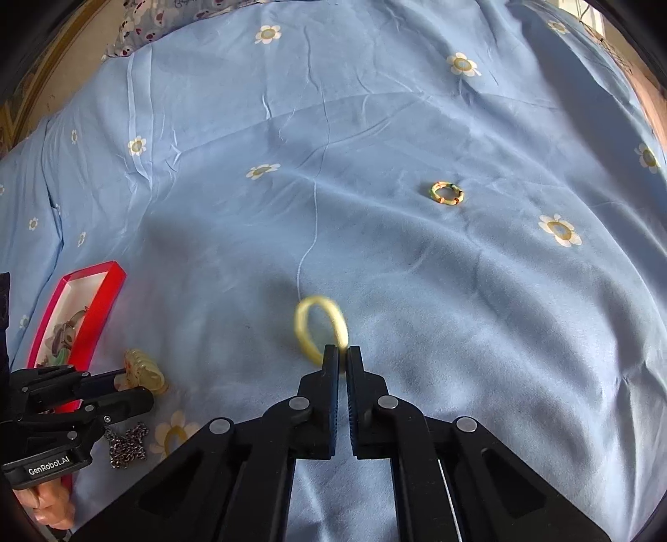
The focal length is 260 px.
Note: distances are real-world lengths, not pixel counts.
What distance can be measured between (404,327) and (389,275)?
0.04 m

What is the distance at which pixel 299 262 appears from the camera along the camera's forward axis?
172 millimetres

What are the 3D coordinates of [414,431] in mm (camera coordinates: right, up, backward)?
(22, -42, -63)

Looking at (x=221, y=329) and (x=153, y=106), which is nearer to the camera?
(x=221, y=329)

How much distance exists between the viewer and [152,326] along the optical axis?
0.18 m

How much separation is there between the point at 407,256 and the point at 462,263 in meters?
0.04

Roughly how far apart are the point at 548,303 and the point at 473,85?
1.061ft

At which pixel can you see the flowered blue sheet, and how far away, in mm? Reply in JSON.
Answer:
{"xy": [292, 146], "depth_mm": 304}

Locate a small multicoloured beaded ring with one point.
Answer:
[447,194]

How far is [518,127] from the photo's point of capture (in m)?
0.23

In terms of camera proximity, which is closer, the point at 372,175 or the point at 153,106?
the point at 372,175

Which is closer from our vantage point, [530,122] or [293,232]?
[293,232]

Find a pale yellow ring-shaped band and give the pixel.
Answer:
(319,325)

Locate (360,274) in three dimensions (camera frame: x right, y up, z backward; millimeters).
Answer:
(13, 7, -157)

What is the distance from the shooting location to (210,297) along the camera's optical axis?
0.18m

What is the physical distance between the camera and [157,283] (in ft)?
0.72

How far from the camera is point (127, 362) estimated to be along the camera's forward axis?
127mm

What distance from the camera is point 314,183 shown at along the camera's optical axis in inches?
9.30

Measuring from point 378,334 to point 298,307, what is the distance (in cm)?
4.8

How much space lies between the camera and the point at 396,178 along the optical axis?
0.758 feet
